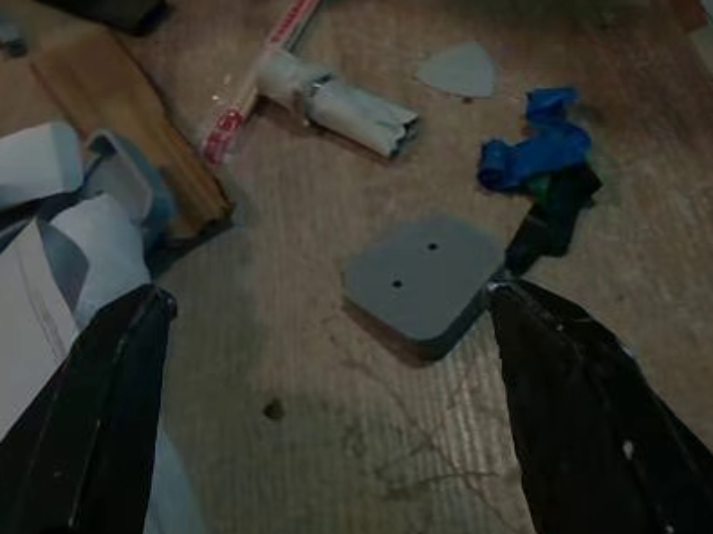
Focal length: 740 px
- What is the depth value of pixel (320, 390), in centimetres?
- Maybe 23.5 centimetres.
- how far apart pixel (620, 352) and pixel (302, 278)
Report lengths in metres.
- Around 0.175 metres.
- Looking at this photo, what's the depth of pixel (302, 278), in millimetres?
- Looks like 257 millimetres.
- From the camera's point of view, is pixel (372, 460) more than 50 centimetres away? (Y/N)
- N
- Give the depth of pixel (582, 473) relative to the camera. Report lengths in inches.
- Close to 3.4 inches.
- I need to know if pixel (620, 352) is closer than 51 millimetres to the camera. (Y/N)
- N
